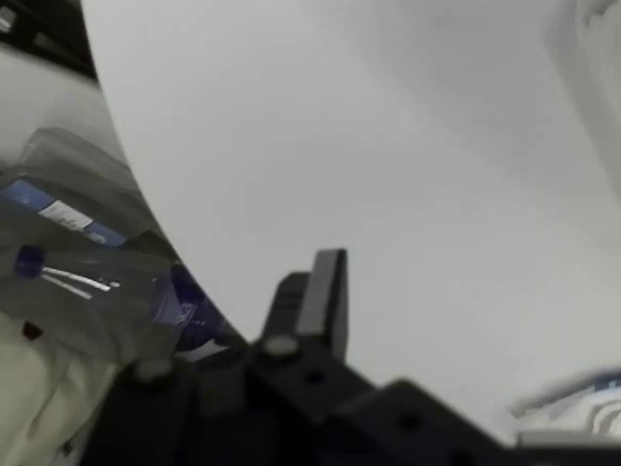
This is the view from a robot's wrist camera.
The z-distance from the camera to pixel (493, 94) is 33 cm.
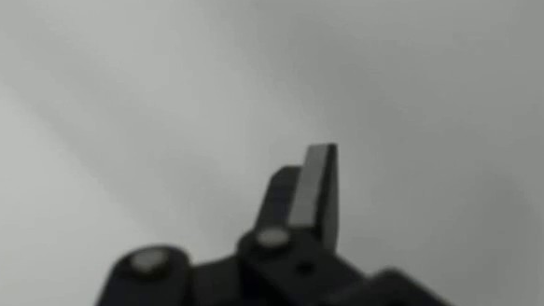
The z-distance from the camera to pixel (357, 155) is 25 cm.
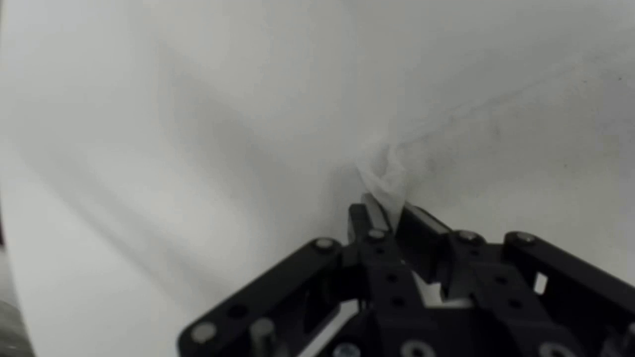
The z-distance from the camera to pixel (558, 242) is 19 cm.
